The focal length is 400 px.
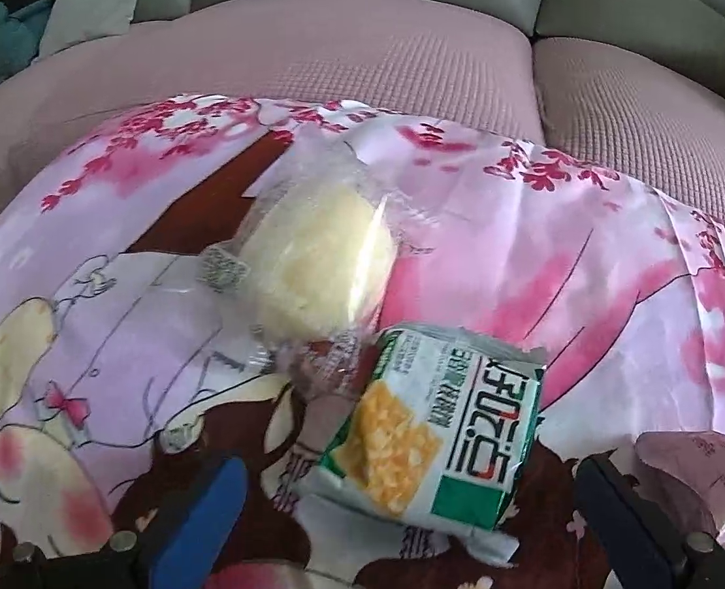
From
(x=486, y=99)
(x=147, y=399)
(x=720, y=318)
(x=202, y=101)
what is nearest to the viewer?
(x=147, y=399)

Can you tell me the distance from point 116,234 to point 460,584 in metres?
0.218

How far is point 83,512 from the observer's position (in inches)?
4.10

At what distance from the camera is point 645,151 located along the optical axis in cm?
28.4

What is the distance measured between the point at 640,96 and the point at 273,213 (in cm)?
48.5

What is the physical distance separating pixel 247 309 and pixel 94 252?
0.123 metres

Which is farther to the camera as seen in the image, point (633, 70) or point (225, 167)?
point (633, 70)

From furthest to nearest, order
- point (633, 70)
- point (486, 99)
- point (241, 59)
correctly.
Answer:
point (633, 70)
point (241, 59)
point (486, 99)

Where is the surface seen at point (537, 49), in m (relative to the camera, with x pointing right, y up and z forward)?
(0.303, 0.468, 0.592)

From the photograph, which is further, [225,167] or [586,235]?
[225,167]

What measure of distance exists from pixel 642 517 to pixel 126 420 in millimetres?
161

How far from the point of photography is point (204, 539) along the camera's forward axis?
0.075m

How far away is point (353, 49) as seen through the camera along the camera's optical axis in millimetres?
384

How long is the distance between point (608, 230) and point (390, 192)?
14.3cm

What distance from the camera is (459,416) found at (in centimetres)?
10.9

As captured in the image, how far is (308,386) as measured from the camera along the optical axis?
0.452 ft

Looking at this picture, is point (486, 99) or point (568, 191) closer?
point (568, 191)

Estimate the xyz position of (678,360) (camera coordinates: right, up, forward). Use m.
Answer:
(0.147, -0.026, 0.143)

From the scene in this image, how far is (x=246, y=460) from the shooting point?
120 mm

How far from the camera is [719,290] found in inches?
6.69

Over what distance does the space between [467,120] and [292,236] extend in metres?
0.245

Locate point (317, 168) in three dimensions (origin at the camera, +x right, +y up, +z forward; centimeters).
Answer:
(-1.6, 4.2, 12.9)

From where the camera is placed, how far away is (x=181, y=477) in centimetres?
11.5
